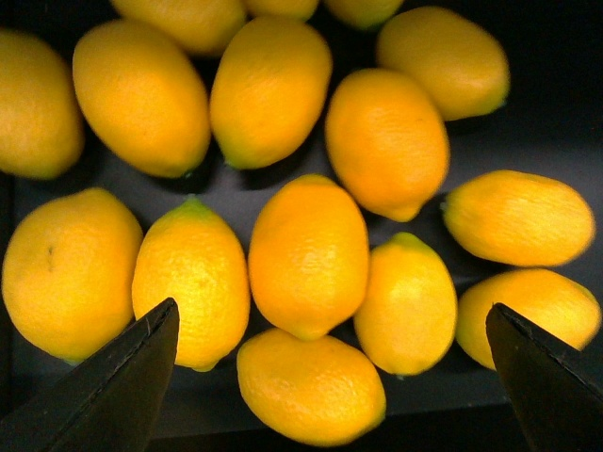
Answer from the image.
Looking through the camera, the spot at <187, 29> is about 184 millimeters away.
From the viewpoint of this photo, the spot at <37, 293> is 156 millimeters away.
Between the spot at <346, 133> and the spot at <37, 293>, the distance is 154 millimeters.
